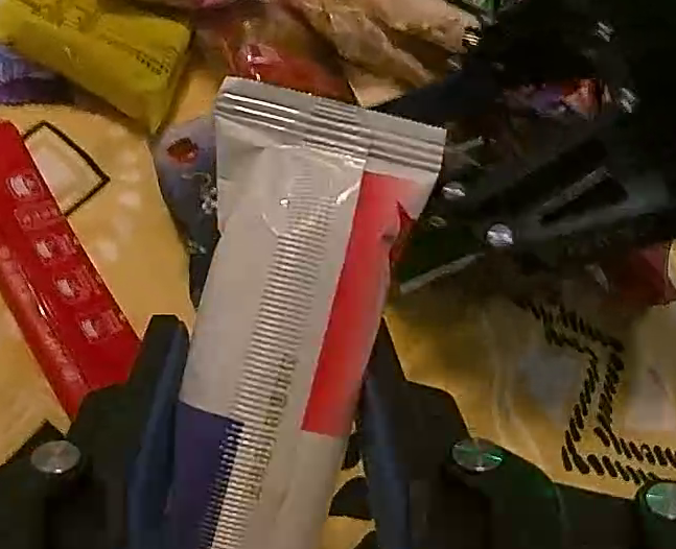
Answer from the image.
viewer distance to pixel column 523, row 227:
18.7 cm
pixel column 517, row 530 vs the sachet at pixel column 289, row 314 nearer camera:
Pixel column 517, row 530
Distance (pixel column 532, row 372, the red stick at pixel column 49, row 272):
18.7 cm
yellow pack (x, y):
column 91, row 32
